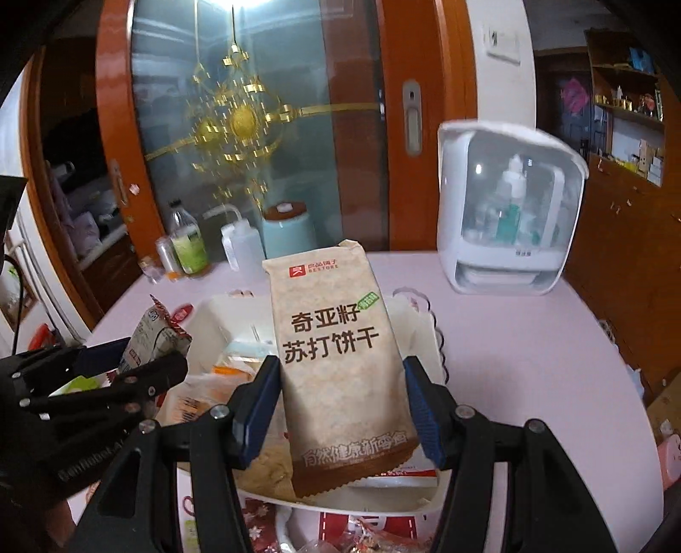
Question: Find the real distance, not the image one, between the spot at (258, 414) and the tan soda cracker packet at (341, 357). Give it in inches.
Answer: 1.8

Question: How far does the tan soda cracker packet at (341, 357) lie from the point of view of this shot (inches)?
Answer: 4.5

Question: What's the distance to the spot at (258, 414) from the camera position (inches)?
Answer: 3.1

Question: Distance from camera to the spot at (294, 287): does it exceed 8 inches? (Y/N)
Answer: N.

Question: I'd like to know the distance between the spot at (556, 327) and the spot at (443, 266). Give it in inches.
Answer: 10.0

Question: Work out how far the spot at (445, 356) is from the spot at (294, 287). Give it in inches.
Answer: 11.1

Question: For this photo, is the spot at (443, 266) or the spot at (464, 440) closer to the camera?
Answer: spot at (464, 440)

